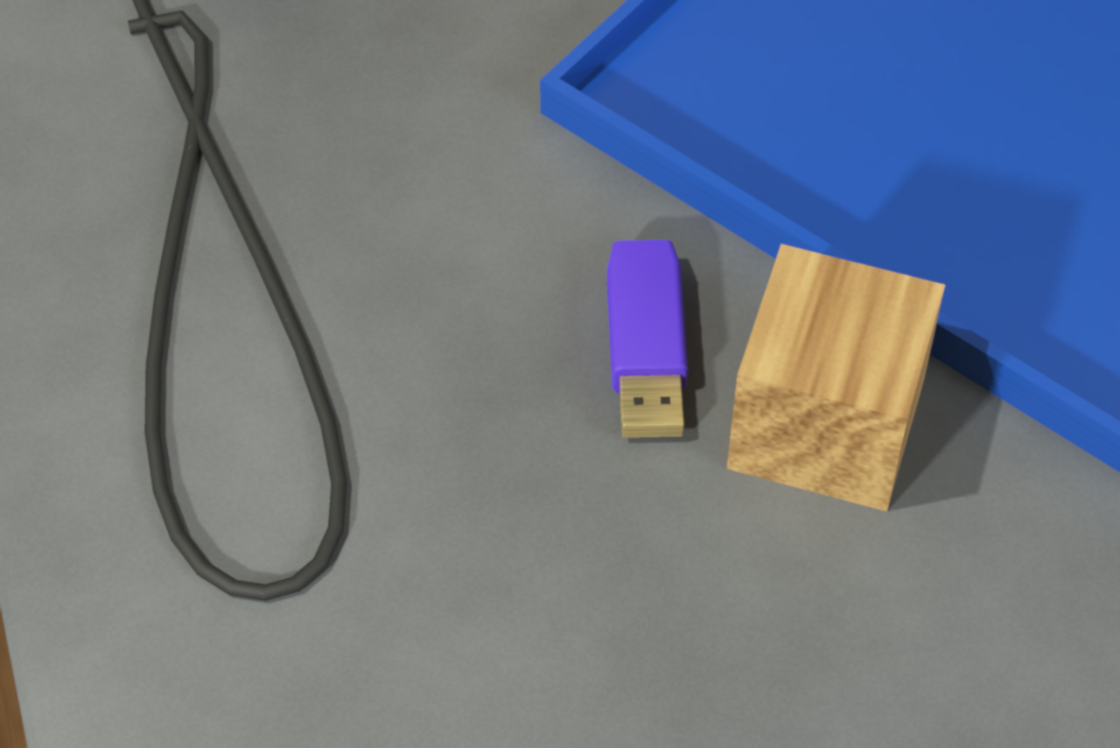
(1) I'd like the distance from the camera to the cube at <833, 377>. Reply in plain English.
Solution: The picture puts the cube at <833, 377> at a depth of 44.5 cm.
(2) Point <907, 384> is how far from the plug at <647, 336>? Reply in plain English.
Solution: The real-world distance between the plug at <647, 336> and point <907, 384> is approximately 5.9 cm.
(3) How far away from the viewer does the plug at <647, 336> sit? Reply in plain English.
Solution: In camera coordinates, the plug at <647, 336> has a depth of 47.8 cm.
